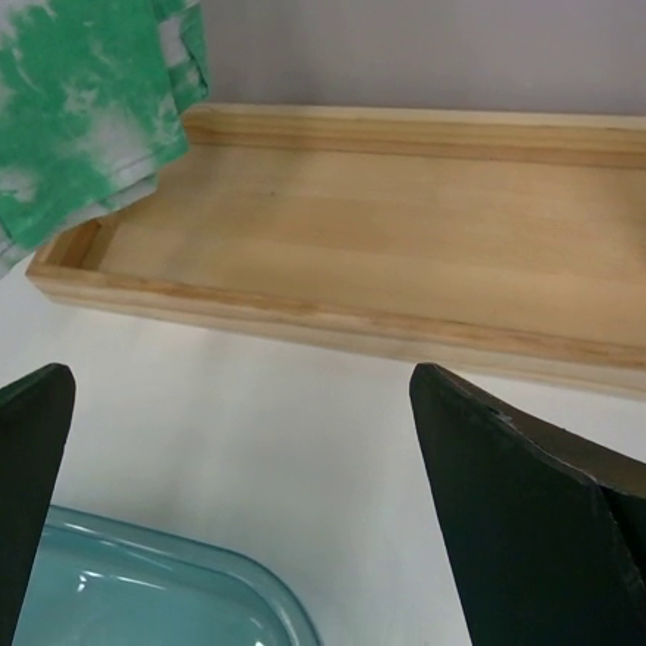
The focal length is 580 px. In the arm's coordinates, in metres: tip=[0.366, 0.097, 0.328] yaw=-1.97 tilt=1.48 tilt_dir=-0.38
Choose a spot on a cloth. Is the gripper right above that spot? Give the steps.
Cloth: pixel (37, 65)
Going straight down, the gripper lands at: (340, 575)
Offset right in the image ≈ -0.137 m
Offset up in the image ≈ 0.243 m
Image right, in the arm's axes = (cos(yaw), sin(yaw)) = (cos(-1.97), sin(-1.97)) = (-0.389, -0.921)
Image up, in the arm's axes = (-sin(yaw), cos(yaw)) = (0.921, -0.389)
Move = offset right × image right + offset up × image up = -0.137 × (-0.389, -0.921) + 0.243 × (0.921, -0.389) = (0.277, 0.032) m
New position = tip + move = (0.366, 0.097) + (0.277, 0.032) = (0.643, 0.129) m
Length of the move = √(0.277² + 0.032²) = 0.279 m
Lined up (within 0.02 m)? 0.279 ≥ 0.02, so no
